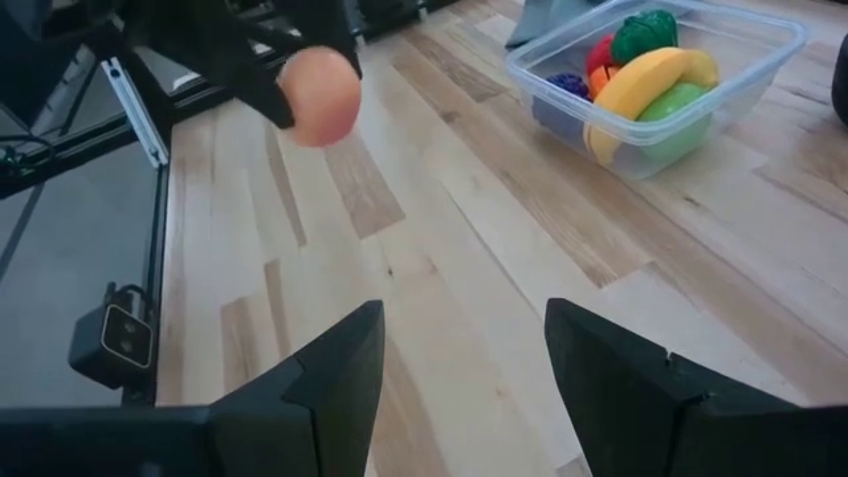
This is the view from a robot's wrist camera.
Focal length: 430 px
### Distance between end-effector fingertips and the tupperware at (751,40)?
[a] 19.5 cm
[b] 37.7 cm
b

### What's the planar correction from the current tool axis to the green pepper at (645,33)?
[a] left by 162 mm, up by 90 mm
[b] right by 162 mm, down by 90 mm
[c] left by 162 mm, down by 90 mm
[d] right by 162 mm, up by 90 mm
d

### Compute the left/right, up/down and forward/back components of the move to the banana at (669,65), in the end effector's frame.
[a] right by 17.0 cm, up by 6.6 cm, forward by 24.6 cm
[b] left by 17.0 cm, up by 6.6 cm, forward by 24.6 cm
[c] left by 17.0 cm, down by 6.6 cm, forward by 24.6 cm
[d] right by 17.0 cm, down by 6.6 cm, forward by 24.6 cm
a

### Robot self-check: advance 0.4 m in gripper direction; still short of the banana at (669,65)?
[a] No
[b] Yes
a

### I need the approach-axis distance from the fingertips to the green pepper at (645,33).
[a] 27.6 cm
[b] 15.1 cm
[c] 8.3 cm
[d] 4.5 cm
a

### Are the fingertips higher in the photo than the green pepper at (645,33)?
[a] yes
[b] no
b

